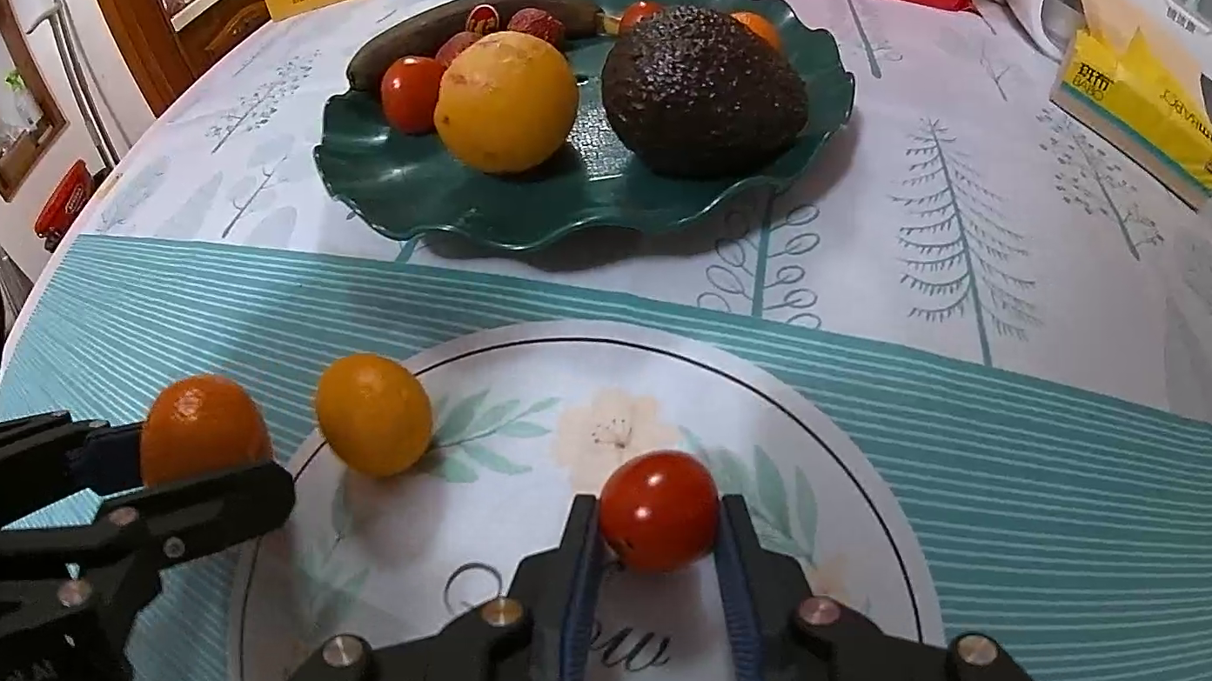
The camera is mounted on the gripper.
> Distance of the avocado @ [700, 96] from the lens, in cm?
Roughly 15.0 centimetres.
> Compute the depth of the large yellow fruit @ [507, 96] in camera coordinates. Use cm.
Depth: 15.3 centimetres.
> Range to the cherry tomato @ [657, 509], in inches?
The cherry tomato @ [657, 509] sits about 4.1 inches away.
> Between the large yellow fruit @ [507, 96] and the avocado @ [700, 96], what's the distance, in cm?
I'd say 6.3 centimetres.
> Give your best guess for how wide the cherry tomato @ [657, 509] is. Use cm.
It's about 2.5 centimetres across.
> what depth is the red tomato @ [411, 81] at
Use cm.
Around 19.1 centimetres.
